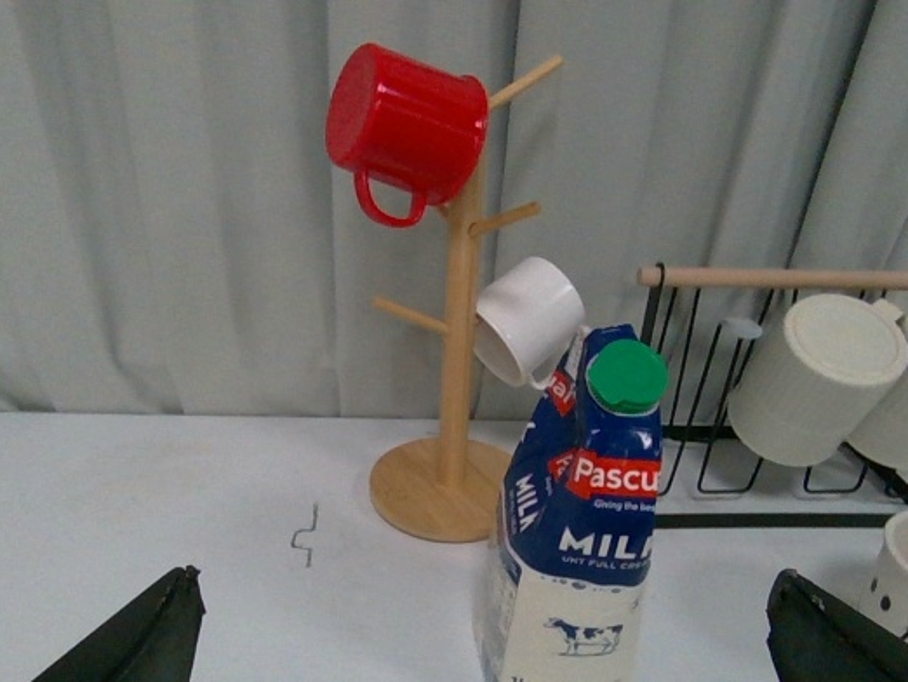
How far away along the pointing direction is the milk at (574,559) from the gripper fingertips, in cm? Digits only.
15.3
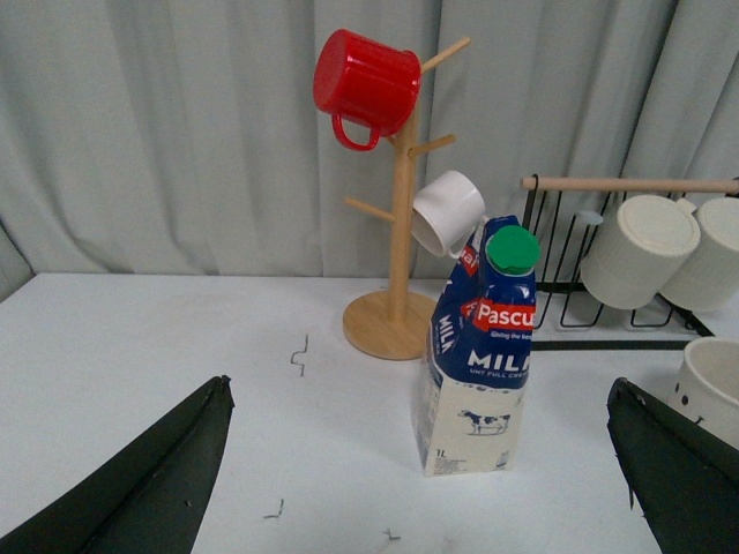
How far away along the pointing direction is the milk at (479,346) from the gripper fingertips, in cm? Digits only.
15.3
